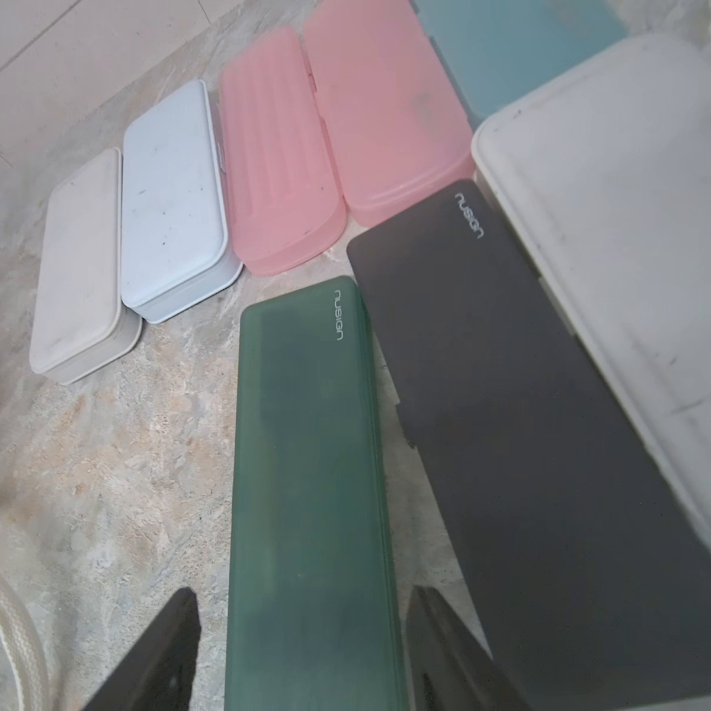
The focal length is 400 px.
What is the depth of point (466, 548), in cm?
14.2
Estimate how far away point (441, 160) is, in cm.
20.7
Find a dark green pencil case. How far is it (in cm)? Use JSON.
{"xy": [306, 461], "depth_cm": 17.7}
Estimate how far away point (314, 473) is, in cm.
17.3
